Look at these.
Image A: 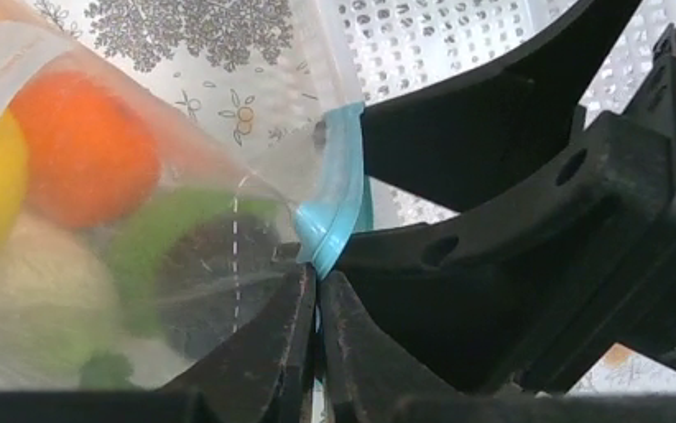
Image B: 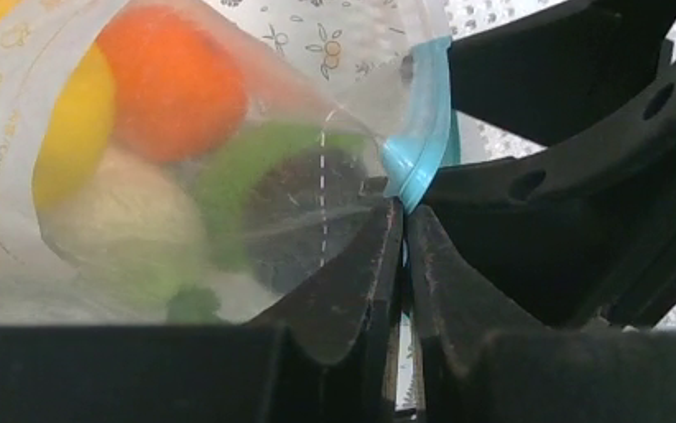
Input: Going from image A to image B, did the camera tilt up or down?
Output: down
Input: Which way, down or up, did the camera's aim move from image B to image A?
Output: up
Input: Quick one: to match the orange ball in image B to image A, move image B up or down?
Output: down
